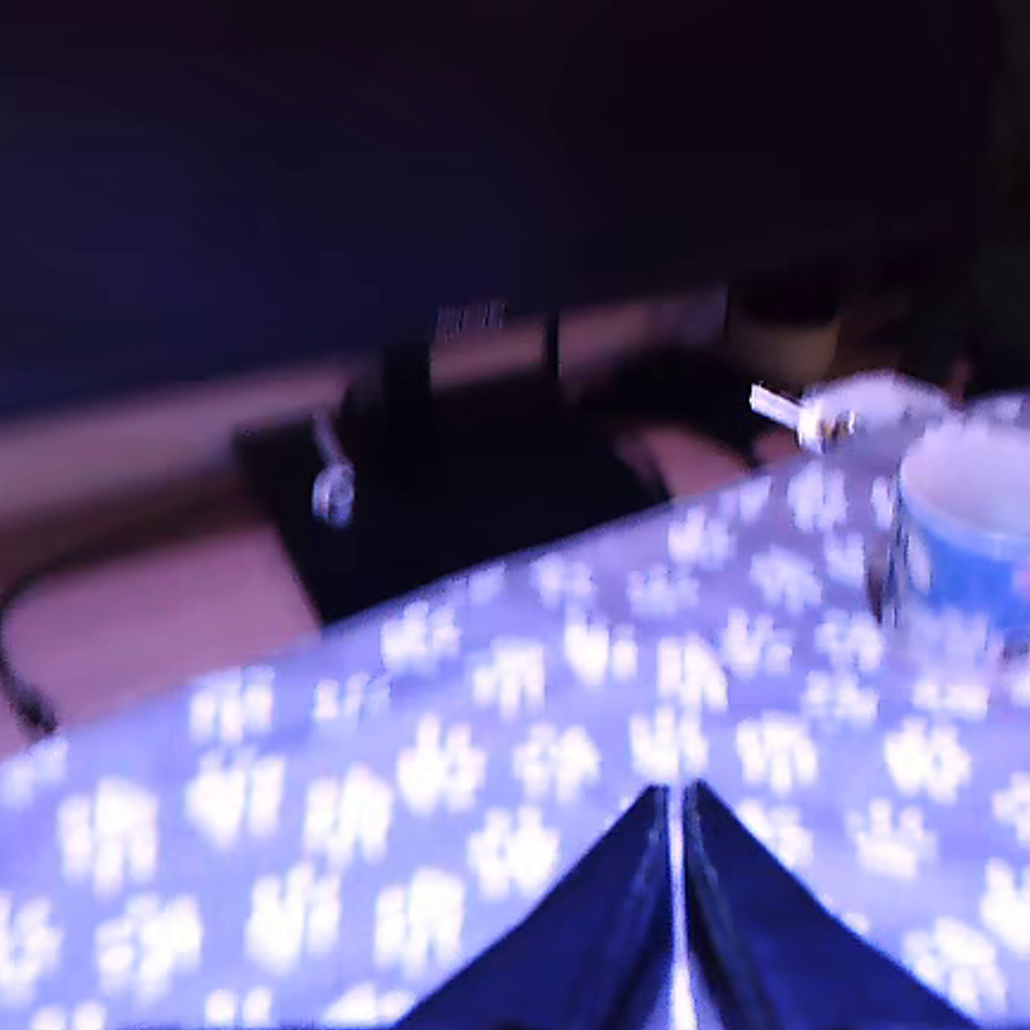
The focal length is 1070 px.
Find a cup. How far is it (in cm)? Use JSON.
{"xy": [1000, 512], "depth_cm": 46.4}
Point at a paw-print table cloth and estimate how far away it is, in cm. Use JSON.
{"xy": [293, 838], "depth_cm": 37.4}
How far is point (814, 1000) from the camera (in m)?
0.079
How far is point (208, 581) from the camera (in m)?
0.490
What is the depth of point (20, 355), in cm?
37.6
